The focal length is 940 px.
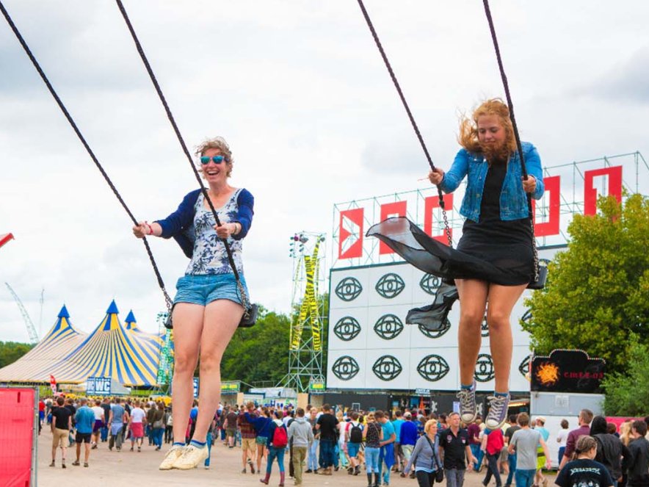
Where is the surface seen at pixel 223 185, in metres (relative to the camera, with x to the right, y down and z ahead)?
(-0.68, -0.39, 6.29)

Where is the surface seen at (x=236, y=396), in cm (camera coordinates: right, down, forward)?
(-687, 1186, 7261)

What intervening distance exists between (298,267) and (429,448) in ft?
170

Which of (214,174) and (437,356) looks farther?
(437,356)

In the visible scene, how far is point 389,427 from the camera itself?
85.0 feet

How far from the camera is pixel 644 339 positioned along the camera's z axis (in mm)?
40251

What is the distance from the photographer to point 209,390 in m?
5.93

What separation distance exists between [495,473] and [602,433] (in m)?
8.93

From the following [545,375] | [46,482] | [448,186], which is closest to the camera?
[448,186]

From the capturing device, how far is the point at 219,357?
5940 mm

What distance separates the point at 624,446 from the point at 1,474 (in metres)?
11.0

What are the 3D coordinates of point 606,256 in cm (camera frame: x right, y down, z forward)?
(1219, 57, 4040)

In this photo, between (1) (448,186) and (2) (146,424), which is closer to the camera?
(1) (448,186)

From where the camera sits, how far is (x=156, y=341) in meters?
69.0

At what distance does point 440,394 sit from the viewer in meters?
48.3

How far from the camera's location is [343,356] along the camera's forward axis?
69066 millimetres

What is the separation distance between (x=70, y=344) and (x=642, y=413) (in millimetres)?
50118

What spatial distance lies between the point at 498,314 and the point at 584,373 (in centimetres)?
3045

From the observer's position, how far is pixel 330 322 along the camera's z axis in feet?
231

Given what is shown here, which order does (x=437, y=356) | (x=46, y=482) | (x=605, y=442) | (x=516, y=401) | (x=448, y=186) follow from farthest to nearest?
(x=437, y=356)
(x=516, y=401)
(x=46, y=482)
(x=605, y=442)
(x=448, y=186)

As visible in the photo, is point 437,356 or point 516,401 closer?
point 516,401

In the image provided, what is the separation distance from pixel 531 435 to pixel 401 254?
14.4m

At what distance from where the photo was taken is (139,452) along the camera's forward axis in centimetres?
3676
